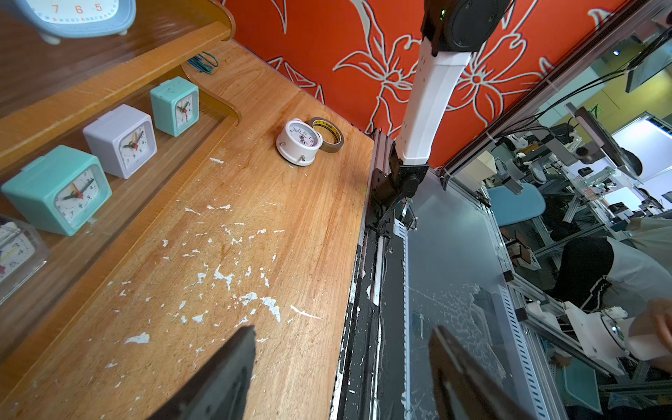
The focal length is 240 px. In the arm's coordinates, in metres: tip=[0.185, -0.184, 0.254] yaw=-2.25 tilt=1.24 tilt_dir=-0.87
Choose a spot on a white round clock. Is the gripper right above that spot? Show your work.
White round clock: pixel (299, 140)
Spot straight below the gripper: (230, 392)
Error right in the picture ≈ 0.015 m
Error up in the picture ≈ 0.385 m
Picture right, in the arm's axes = (cos(yaw), sin(yaw)) = (cos(-2.25), sin(-2.25)) = (-0.628, -0.778)
Picture up, in the arm's axes = (-sin(yaw), cos(yaw)) = (0.778, -0.628)
Move = error right × picture right + error up × picture up = 0.015 × (-0.628, -0.778) + 0.385 × (0.778, -0.628) = (0.290, -0.253) m
Target = tip + move = (0.185, -0.184) + (0.290, -0.253) = (0.475, -0.437) m
Distance to move = √(0.290² + (-0.253)²) = 0.385 m
Lined up (within 0.02 m)? 0.385 ≥ 0.02, so no
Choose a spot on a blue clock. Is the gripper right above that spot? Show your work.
Blue clock: pixel (59, 190)
Spot straight below the gripper: (230, 392)
Error right in the picture ≈ -0.195 m
Error up in the picture ≈ 0.120 m
Picture right, in the arm's axes = (cos(yaw), sin(yaw)) = (cos(-2.25), sin(-2.25)) = (-0.628, -0.778)
Picture up, in the arm's axes = (-sin(yaw), cos(yaw)) = (0.778, -0.628)
Move = error right × picture right + error up × picture up = -0.195 × (-0.628, -0.778) + 0.120 × (0.778, -0.628) = (0.216, 0.076) m
Target = tip + move = (0.185, -0.184) + (0.216, 0.076) = (0.401, -0.108) m
Distance to move = √(0.216² + 0.076²) = 0.229 m
Lined up (within 0.02 m)? 0.229 ≥ 0.02, so no
